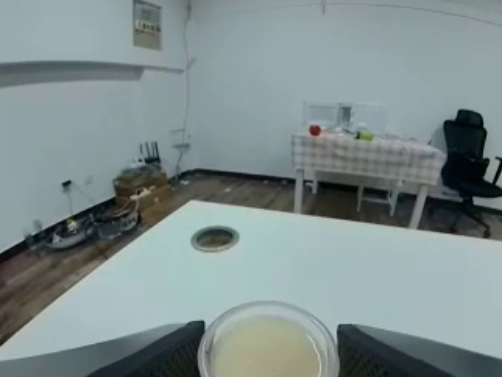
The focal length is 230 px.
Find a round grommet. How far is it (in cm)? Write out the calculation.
Position in the image: (215, 239)
Edges: (190, 239), (237, 239)
Size in the image = 237 - 190 = 47 px
Real size: about 6.2 cm
Depth = focal length * real size / size in the image = 230 * 6.2 / 47 = 30.3 cm
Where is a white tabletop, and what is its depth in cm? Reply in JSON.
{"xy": [438, 274], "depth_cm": 22.5}
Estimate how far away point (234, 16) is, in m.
2.148
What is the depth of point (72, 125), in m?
1.537
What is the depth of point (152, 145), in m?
2.356
